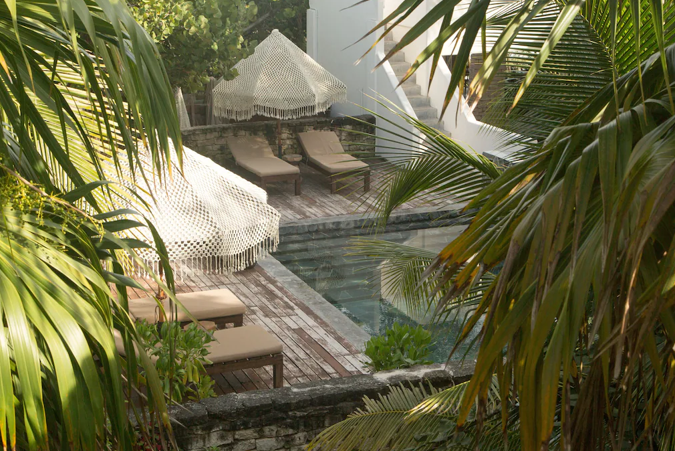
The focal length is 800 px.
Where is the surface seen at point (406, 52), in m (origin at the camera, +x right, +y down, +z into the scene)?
(1.39, -3.47, 16.04)

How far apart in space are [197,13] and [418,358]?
733 centimetres

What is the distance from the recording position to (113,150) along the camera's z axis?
2173 millimetres

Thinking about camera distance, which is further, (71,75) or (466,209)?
(71,75)

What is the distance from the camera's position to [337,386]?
15.9 ft

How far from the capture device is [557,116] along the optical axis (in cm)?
389

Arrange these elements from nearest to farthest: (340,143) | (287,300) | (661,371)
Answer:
(661,371) → (287,300) → (340,143)

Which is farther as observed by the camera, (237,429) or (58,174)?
(237,429)

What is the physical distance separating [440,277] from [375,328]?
20.8 feet

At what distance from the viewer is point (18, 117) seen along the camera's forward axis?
233 centimetres

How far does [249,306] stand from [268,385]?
2079 mm

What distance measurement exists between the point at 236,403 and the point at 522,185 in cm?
298

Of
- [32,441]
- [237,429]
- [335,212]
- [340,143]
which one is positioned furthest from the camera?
[340,143]

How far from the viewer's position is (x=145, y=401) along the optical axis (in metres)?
2.52

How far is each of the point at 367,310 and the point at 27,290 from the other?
725 cm

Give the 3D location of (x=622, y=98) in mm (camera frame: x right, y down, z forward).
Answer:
(752, -335, 2122)

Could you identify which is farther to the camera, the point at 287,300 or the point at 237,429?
the point at 287,300

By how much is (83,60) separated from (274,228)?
571cm

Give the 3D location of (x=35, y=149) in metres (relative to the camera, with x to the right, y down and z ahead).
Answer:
(-0.95, -0.24, 2.50)

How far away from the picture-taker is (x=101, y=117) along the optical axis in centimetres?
388

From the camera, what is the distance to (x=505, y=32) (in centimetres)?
152

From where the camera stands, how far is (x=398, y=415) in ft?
13.8

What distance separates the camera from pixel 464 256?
1.88 meters
